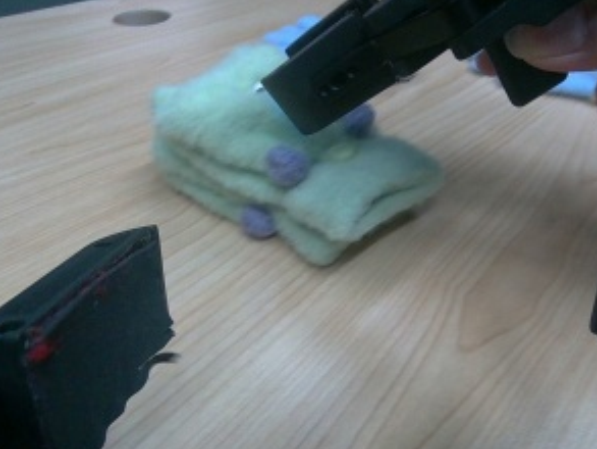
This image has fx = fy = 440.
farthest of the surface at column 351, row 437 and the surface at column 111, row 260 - the surface at column 351, row 437
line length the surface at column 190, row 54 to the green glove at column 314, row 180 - 9.0 inches
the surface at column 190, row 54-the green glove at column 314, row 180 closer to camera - the green glove at column 314, row 180
